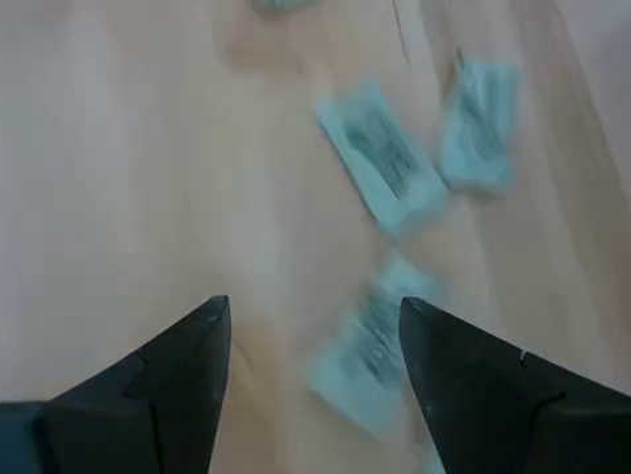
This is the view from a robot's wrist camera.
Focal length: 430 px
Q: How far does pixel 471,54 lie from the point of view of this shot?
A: It's 19.0 cm away.
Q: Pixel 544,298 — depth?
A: The camera is 17.9 cm from pixel 544,298.
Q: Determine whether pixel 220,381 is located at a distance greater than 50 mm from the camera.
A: yes
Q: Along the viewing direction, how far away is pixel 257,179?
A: About 15.5 cm from the camera.
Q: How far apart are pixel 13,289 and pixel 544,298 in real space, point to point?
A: They're about 19.5 cm apart.
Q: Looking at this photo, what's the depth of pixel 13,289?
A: It's 12.6 cm away.
